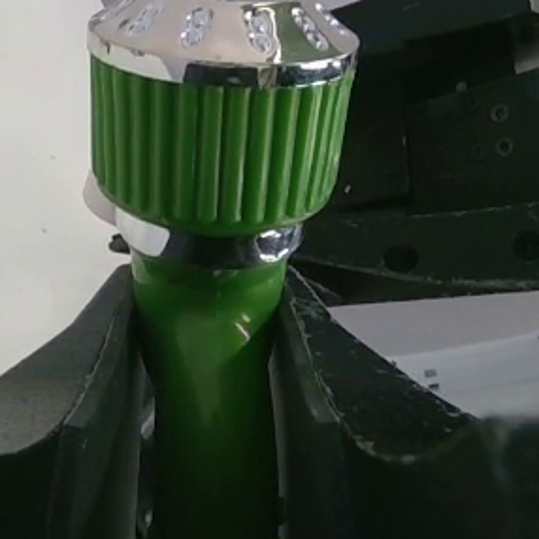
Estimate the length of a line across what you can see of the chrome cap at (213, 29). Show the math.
Real span ≈ 3.8 cm
Endpoints: (89, 22), (356, 38)
Span in pixels = √((356 − 89)² + (38 − 22)²) = 267 px
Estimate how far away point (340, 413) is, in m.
0.08
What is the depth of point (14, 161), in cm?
56.0
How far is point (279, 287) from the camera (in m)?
0.12
